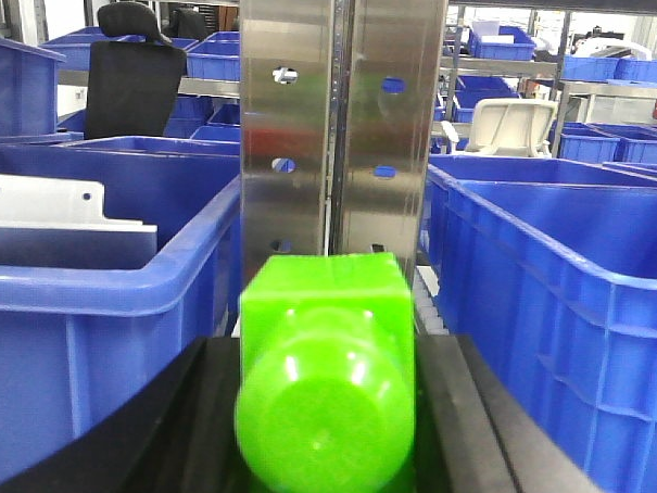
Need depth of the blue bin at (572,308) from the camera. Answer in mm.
321 mm
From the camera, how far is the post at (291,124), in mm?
285 mm
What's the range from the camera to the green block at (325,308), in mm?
94 mm
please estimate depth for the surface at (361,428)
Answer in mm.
84 mm
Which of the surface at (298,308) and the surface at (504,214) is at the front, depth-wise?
the surface at (298,308)
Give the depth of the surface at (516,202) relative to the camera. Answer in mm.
690 mm
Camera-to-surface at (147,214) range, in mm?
720 mm
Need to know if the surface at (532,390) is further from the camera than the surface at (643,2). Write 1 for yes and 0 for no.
0
